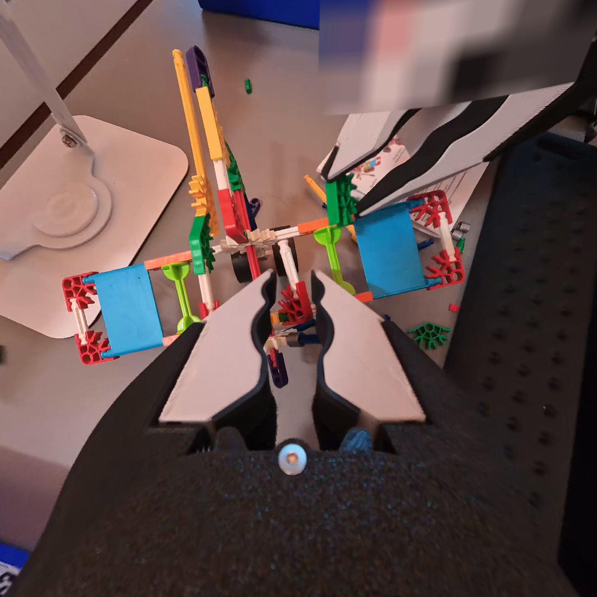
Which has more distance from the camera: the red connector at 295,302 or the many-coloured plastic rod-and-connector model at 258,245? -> The many-coloured plastic rod-and-connector model.
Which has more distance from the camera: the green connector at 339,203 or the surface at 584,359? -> The surface at 584,359.
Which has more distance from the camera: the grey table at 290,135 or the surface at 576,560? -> The grey table at 290,135.
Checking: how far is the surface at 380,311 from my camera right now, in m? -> About 0.234 meters.
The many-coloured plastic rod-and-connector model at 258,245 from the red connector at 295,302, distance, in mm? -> About 56 millimeters.
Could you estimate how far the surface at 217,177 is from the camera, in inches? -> About 5.2 inches.
